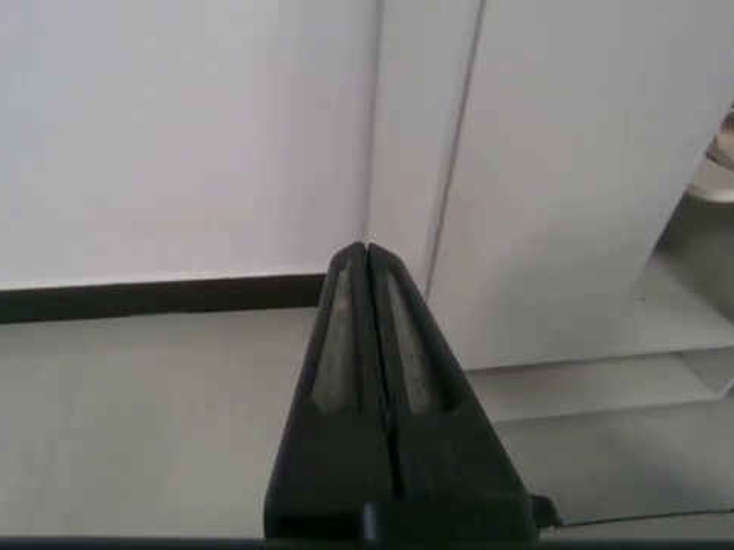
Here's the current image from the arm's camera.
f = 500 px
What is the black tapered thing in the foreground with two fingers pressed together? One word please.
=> Gripper
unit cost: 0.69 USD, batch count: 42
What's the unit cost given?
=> 0.69 USD
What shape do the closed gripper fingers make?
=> Together they form a narrow wedge that tapers toward the tip.
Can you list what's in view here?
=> A black gripper, a pale floor, a white wall with a dark baseboard, a white cabinet-like panel, and a thin dark cable.
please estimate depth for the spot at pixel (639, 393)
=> about 65.3 centimetres
